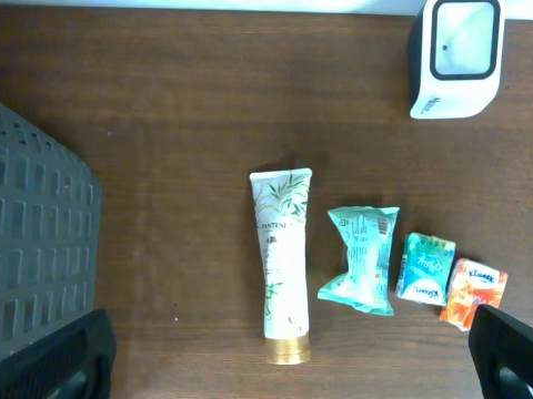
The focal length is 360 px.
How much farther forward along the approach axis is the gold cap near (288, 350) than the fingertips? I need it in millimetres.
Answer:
About 199 millimetres.
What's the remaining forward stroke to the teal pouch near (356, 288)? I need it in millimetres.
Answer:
About 233 millimetres.
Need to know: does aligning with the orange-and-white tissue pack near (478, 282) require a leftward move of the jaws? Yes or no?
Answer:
No.
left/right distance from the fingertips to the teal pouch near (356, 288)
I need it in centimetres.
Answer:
6.6 centimetres right.
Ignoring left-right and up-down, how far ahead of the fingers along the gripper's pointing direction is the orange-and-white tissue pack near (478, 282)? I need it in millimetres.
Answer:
About 256 millimetres.
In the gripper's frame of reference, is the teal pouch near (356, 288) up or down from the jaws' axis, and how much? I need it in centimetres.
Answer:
18.2 centimetres down.
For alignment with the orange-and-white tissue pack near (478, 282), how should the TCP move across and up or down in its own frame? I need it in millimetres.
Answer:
208 millimetres right, 192 millimetres down.
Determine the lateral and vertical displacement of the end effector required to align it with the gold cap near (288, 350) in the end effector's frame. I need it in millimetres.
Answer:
7 millimetres left, 236 millimetres down.
